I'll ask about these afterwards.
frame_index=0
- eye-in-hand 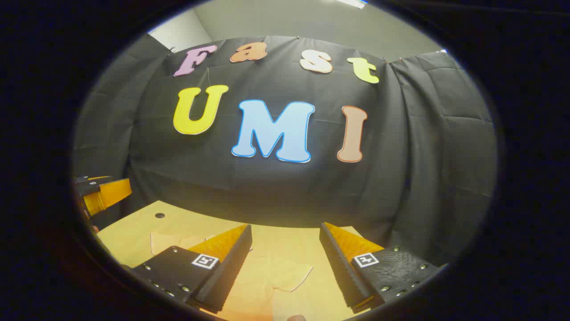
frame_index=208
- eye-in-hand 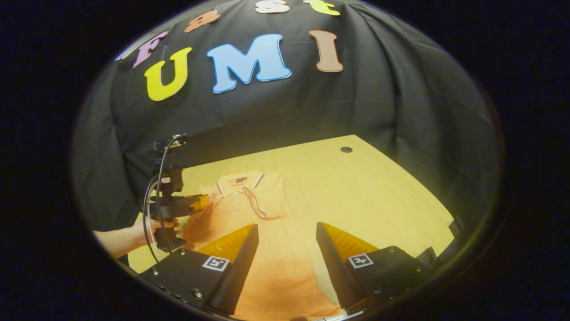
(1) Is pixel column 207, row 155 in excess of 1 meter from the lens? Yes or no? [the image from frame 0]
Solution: no
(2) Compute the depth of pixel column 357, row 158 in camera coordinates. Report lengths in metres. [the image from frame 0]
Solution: Approximately 0.64 meters.
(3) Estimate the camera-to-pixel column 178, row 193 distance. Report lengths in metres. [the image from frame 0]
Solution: I'd say 0.57 meters.
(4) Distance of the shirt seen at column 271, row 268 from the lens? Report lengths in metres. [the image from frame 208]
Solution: Roughly 0.21 meters from the viewpoint.
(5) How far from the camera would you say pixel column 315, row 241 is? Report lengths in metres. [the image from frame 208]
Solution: The depth is 0.26 meters.
